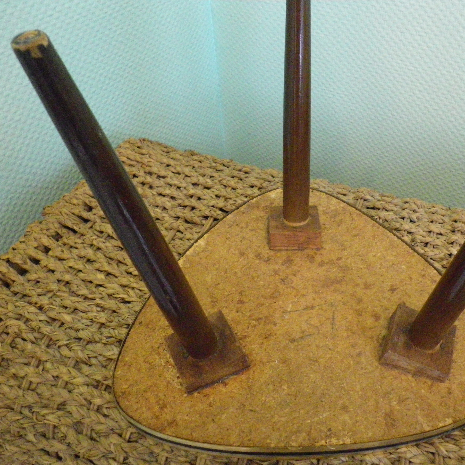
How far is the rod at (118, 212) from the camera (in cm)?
36.0
